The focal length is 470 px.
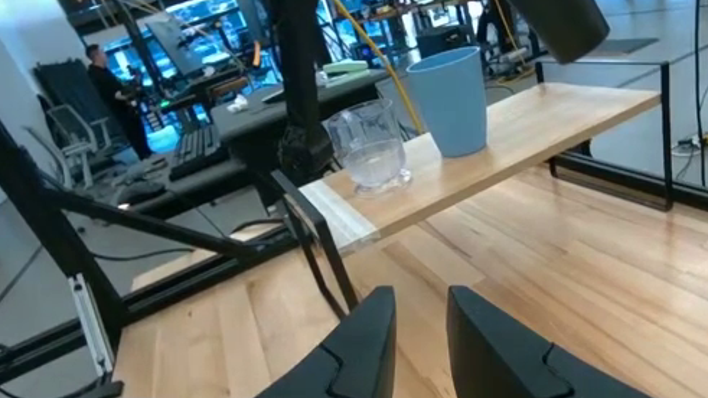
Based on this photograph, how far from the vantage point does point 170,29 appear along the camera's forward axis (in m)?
3.390

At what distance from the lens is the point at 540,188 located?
70.2 centimetres

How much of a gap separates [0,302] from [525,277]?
11.120 feet

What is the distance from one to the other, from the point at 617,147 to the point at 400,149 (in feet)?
6.784

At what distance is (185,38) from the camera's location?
345.1 cm

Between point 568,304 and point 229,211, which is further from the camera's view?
point 229,211

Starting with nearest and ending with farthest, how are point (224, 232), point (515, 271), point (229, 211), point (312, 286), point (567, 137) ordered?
1. point (567, 137)
2. point (515, 271)
3. point (312, 286)
4. point (224, 232)
5. point (229, 211)

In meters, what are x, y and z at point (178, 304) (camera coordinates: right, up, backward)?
(-0.278, -0.169, -0.753)

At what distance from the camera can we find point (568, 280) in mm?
496

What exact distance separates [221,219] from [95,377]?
1.521 feet

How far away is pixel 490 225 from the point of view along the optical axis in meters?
0.655

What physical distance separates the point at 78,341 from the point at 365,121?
580 mm

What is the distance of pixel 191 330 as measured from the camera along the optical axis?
0.666 m

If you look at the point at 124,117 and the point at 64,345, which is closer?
the point at 64,345

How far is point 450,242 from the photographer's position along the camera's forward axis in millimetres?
651

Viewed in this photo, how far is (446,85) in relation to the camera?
0.481m

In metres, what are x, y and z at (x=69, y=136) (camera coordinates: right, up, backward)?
(-2.142, 0.470, -3.685)

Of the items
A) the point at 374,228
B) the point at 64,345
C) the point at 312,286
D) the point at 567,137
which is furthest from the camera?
the point at 64,345

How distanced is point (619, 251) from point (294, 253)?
1.591ft

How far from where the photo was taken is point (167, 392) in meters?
0.557

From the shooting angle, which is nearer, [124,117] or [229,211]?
[229,211]

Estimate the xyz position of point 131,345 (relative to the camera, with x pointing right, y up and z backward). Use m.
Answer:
(-0.320, -0.212, -0.684)

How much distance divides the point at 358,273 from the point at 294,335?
0.427 feet
